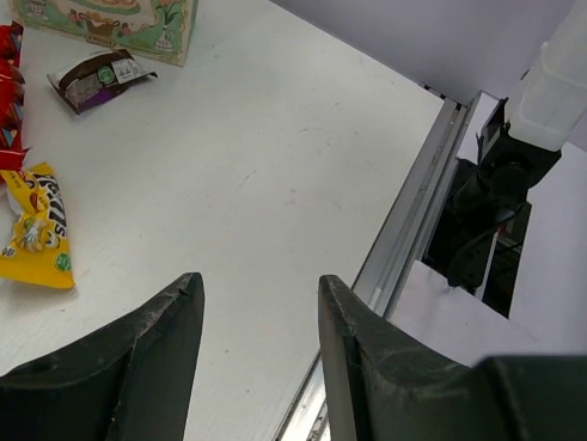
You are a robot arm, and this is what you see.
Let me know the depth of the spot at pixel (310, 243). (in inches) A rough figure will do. approx. 19 inches
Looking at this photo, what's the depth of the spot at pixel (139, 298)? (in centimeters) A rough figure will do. approx. 40 centimeters
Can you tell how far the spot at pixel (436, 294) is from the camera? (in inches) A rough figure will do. approx. 20 inches
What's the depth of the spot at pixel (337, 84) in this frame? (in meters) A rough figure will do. approx. 0.68 meters
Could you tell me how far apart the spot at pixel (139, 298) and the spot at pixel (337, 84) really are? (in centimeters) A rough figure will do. approx. 43 centimeters
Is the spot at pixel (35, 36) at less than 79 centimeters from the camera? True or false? true
